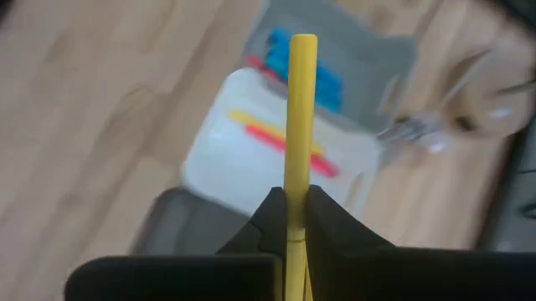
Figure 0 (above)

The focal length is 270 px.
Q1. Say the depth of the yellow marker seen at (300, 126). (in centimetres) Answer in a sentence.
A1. The scene depth at the yellow marker seen at (300, 126) is 9.5 cm.

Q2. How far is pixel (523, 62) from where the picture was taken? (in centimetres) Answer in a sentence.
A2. From where the picture was taken, pixel (523, 62) is about 48.2 cm away.

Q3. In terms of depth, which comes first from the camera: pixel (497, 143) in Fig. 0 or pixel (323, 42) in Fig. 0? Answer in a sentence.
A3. Of pixel (497, 143) in Fig. 0 and pixel (323, 42) in Fig. 0, the camera is closer to pixel (323, 42) in Fig. 0.

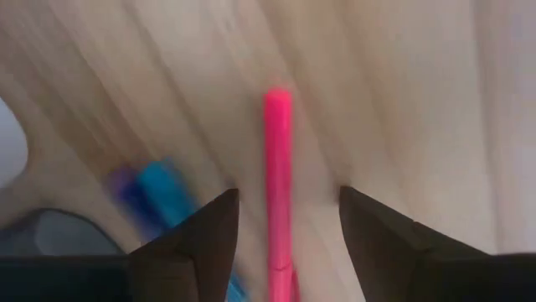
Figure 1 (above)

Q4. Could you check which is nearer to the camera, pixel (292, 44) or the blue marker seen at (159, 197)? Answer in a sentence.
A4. Of the blue marker seen at (159, 197) and pixel (292, 44), the one nearer the lens is pixel (292, 44).

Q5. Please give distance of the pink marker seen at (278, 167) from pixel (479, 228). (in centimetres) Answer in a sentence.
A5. The vector from the pink marker seen at (278, 167) to pixel (479, 228) has a length of 9.3 cm.

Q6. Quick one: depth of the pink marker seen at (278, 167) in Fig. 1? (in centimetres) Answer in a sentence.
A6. The distance between the lens and the pink marker seen at (278, 167) in Fig. 1 is 10.1 cm.

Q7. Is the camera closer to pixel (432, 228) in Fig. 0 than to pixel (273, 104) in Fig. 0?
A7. No.

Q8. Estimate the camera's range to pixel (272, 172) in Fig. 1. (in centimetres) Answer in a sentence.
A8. Pixel (272, 172) in Fig. 1 appears at a camera distance of 10.2 cm.

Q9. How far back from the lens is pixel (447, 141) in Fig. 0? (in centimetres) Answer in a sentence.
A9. From the lens, pixel (447, 141) in Fig. 0 is about 43.9 cm away.

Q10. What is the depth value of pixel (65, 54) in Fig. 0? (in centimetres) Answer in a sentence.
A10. The distance between the lens and pixel (65, 54) in Fig. 0 is 31.4 cm.

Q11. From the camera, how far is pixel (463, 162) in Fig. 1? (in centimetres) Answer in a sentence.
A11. The range from the camera to pixel (463, 162) in Fig. 1 is 10.1 cm.

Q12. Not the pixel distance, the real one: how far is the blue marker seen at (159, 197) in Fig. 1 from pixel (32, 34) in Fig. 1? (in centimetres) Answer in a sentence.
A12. The distance of the blue marker seen at (159, 197) in Fig. 1 from pixel (32, 34) in Fig. 1 is about 6.8 cm.

